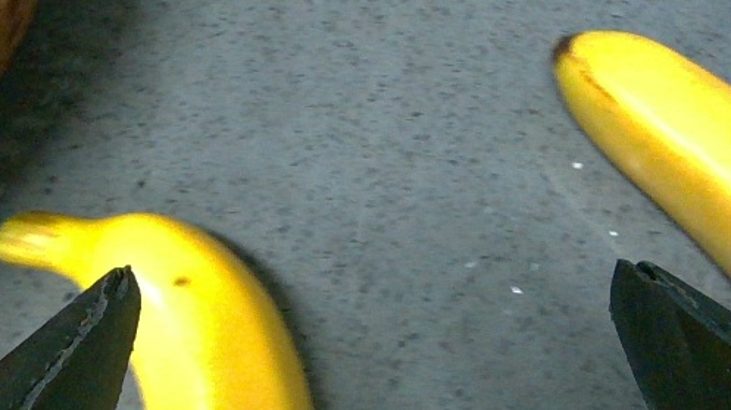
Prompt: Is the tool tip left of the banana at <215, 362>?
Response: nope

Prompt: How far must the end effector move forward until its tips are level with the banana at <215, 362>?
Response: 1.9 cm

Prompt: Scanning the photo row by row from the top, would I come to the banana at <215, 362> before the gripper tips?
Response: nope

